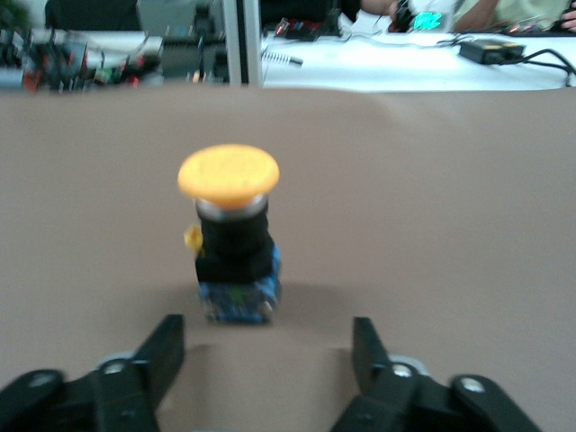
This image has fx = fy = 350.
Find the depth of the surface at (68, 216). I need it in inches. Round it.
About 9 in.

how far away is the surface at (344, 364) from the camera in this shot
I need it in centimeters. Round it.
I'd estimate 15 cm.

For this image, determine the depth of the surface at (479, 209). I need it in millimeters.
It's about 249 mm away.

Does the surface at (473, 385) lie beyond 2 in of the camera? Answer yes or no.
Yes.

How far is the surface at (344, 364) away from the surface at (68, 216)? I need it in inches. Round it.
Looks like 8 in.

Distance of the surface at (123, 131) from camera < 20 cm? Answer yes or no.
No.

